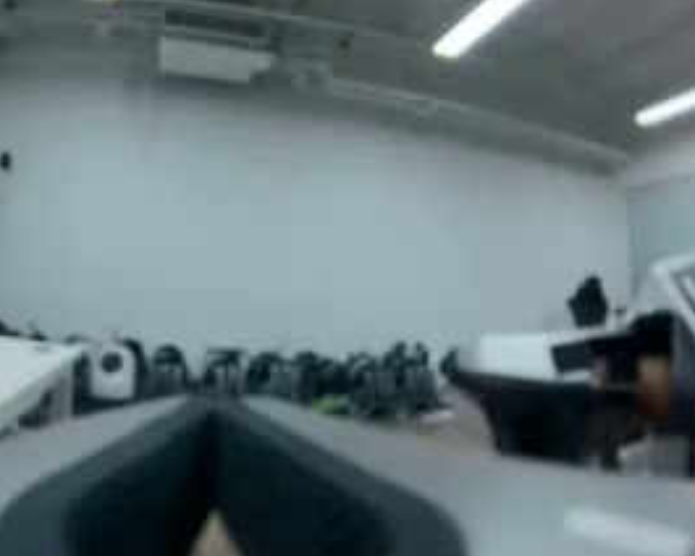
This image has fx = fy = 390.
* **deeper object, point 289,234 vs point 512,284:** point 512,284
* **point 365,378 distance from lens:** 3.4 m
* **closer: point 268,98 or point 103,253:** point 103,253
